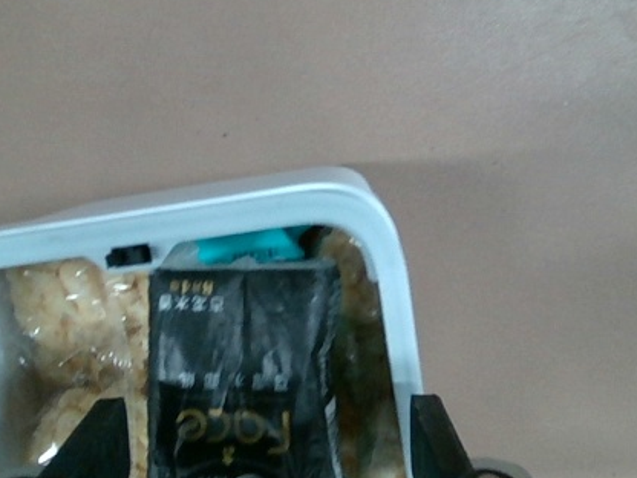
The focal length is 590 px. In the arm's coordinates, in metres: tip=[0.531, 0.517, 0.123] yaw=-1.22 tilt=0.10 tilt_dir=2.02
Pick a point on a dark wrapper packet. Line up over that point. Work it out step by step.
Dark wrapper packet: at (241, 403)
Where the gripper would land: (270, 412)
Offset right in the picture ≈ -0.008 m
Offset up in the picture ≈ 0.002 m
Picture right, in the arm's axes = (cos(yaw), sin(yaw)) = (cos(-1.22), sin(-1.22)) = (0.344, -0.939)
Picture up, in the arm's axes = (-sin(yaw), cos(yaw)) = (0.939, 0.344)
Move = offset right × picture right + offset up × picture up = -0.008 × (0.344, -0.939) + 0.002 × (0.939, 0.344) = (-0.001, 0.008) m
Target = tip + move = (0.531, 0.517) + (-0.001, 0.008) = (0.530, 0.525) m
Length of the move = √((-0.001)² + 0.008²) = 0.008 m
Lined up to begin with (within 0.02 m)? 0.008 < 0.02, so yes
